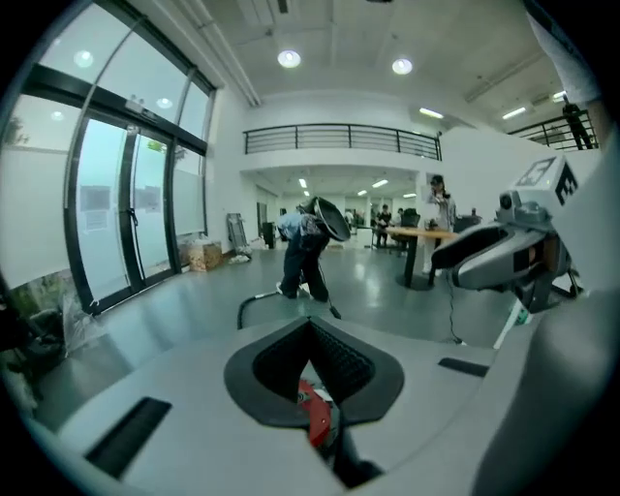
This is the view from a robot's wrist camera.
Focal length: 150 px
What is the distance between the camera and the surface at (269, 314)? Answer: 131.5 cm
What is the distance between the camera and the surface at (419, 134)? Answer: 330.0 cm
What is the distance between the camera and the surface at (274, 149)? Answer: 375.1 cm
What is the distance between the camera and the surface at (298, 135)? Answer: 363.4 cm
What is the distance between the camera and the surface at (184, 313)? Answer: 117.1 cm
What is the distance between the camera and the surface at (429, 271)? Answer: 199.2 cm
